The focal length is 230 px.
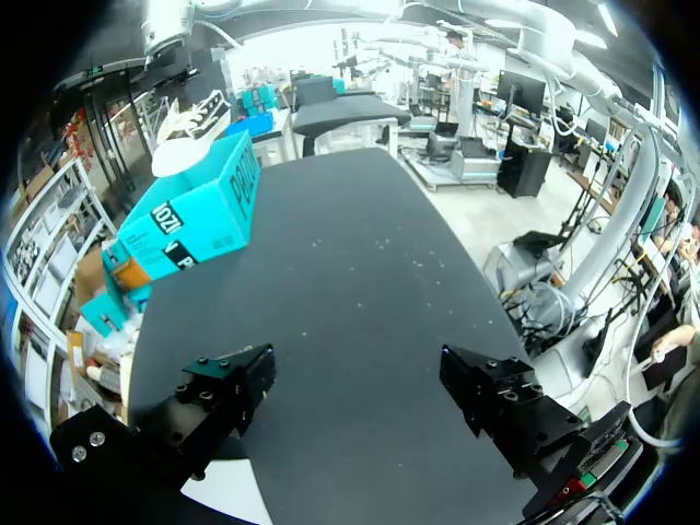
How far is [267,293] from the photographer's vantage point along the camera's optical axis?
0.36 metres

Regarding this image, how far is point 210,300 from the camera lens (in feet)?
1.16

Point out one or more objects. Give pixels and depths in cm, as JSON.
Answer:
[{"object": "box", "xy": [198, 224], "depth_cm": 35.6}]

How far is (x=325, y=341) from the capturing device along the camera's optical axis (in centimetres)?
29.9

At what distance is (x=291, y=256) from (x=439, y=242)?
26.9cm

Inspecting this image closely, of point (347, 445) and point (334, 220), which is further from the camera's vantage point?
point (334, 220)

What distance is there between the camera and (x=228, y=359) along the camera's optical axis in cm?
7.8

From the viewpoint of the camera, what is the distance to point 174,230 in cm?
34.0

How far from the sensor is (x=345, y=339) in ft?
0.98

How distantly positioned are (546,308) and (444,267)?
85.9 cm

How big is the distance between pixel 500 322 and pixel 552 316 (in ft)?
2.73

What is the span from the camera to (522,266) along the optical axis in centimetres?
86.7

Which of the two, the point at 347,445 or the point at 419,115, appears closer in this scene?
the point at 347,445

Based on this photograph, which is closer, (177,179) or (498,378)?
(498,378)

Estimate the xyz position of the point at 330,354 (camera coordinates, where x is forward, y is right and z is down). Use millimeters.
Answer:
(287, -33, 112)

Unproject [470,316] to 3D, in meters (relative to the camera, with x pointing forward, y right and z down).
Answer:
(0.304, 0.167, 0.069)

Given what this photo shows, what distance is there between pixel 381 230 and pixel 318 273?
147 millimetres

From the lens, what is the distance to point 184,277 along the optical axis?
15.56 inches
